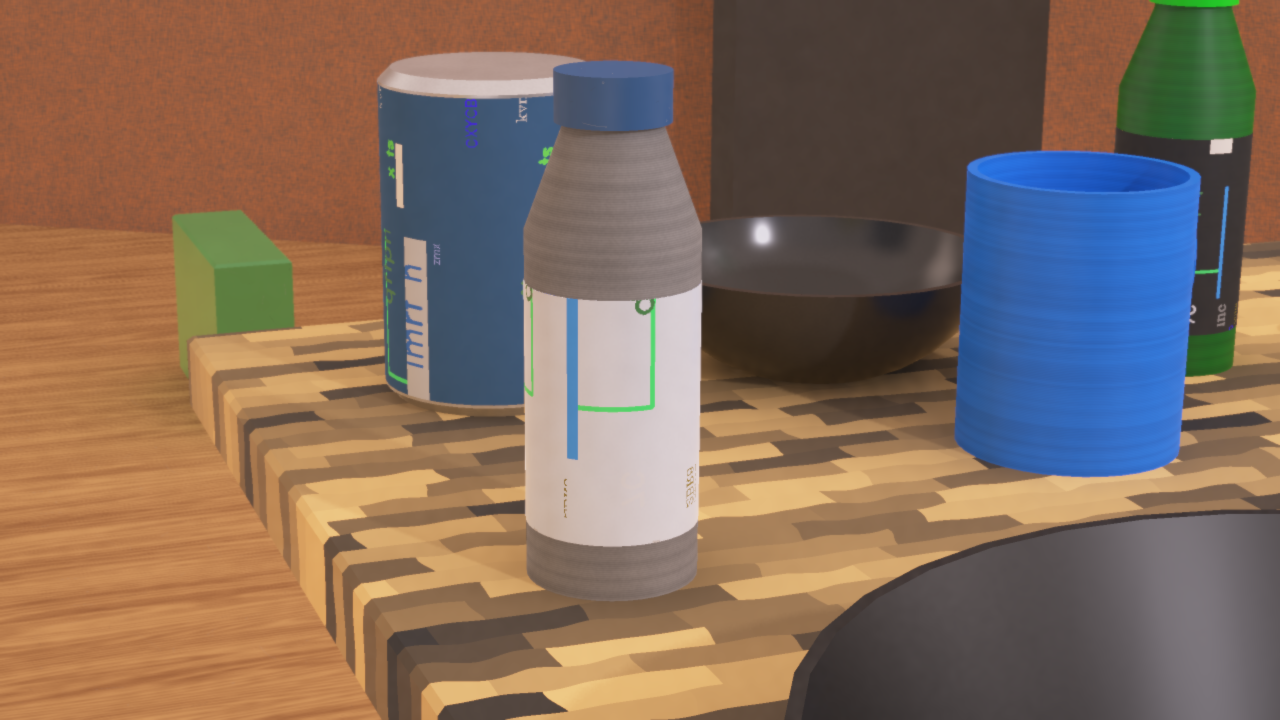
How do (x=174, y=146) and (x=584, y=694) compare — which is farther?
(x=174, y=146)

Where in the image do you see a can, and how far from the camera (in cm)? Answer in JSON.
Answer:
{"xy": [460, 222], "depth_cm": 68.1}

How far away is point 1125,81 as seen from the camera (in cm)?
74.4

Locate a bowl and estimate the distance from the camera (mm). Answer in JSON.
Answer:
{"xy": [827, 322], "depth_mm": 700}

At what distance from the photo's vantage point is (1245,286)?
87.9 centimetres

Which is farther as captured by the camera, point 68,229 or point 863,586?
point 68,229

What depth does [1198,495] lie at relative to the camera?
63.2cm

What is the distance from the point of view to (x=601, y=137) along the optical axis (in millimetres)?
527

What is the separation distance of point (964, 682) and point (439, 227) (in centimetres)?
29.3

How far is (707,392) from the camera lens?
0.73 m

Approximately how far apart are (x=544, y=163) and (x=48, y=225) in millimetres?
3261

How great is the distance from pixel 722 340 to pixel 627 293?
195mm

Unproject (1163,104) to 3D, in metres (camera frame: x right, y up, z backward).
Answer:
(0.178, 0.087, -0.729)

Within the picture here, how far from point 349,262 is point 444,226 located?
2.88 metres

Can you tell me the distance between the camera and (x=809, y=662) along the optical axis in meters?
0.40

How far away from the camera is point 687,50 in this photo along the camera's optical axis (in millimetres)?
3438

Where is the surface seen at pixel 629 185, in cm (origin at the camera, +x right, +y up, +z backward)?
(-0.3, 4.3, -52.7)

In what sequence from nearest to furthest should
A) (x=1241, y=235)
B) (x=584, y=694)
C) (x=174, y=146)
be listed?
(x=584, y=694)
(x=1241, y=235)
(x=174, y=146)

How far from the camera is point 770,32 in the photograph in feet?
10.30
